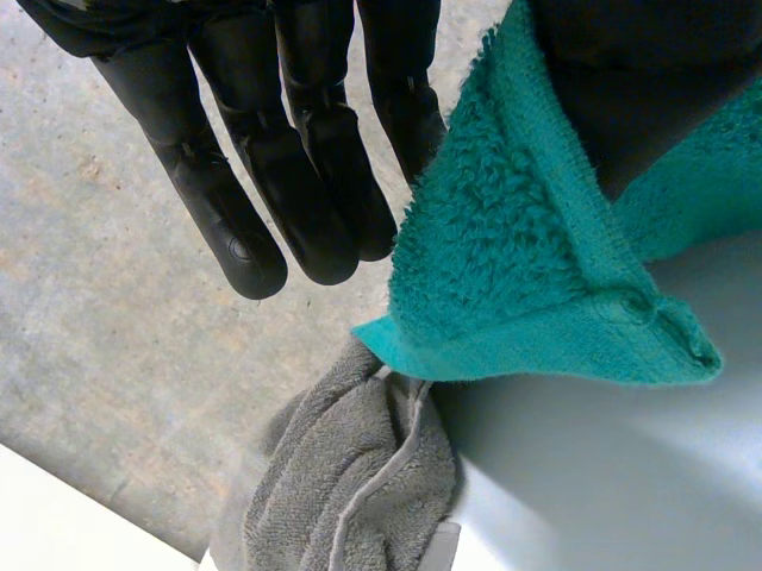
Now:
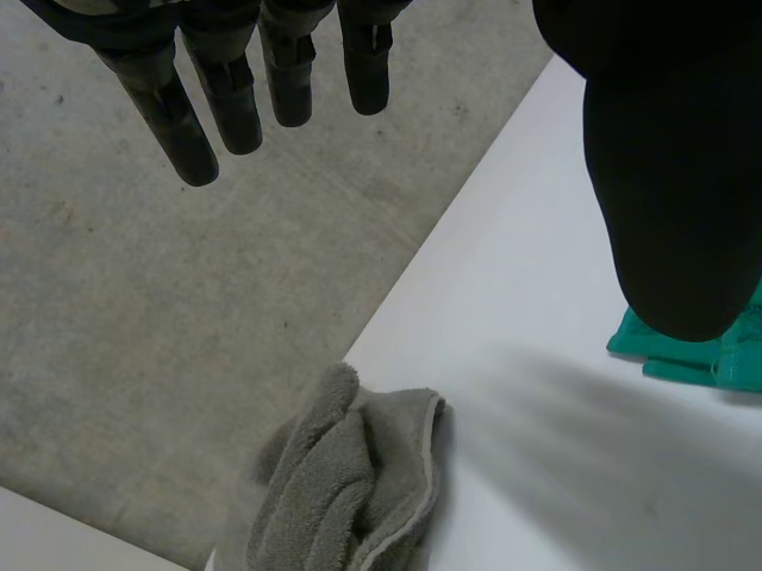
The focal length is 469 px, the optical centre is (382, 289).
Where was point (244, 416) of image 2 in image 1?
[258, 397]
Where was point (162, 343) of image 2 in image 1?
[180, 310]
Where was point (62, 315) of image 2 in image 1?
[81, 272]
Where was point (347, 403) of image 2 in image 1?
[370, 371]
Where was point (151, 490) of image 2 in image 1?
[155, 466]
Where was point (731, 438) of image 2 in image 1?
out of view
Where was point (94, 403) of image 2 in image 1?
[105, 367]
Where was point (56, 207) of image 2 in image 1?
[86, 161]
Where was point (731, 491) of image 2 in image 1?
out of view
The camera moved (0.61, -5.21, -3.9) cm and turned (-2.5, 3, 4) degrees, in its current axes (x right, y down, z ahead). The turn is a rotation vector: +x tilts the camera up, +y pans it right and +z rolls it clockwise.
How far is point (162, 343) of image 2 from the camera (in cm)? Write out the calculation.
Match in image 1: (180, 310)
Lens distortion: small
Corrected for the turn = (180, 310) rotated by (2.5, -3, -4) degrees = (152, 305)
Shift in y = 305 − 343 = -38 px
Pixels from centre = 305 − 289 = 16 px
Depth = (focal length × move down − pixels from centre × move ahead) ÷ shift = (469 × (-5.21) − 16 × (-3.9)) ÷ (-38) = (-2443.49 − (-62.4)) ÷ (-38) = -2381.09 ÷ (-38) = 62.7 cm
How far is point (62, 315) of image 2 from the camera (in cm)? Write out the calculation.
Match in image 1: (81, 272)
Lens distortion: small
Corrected for the turn = (81, 272) rotated by (2.5, -3, -4) degrees = (43, 273)
Shift in y = 273 − 315 = -42 px
Pixels from centre = 273 − 289 = -16 px
Depth = (focal length × move down − pixels from centre × move ahead) ÷ shift = (469 × (-5.21) − (-16) × (-3.9)) ÷ (-42) = (-2443.49 − 62.4) ÷ (-42) = -2505.89 ÷ (-42) = 59.7 cm
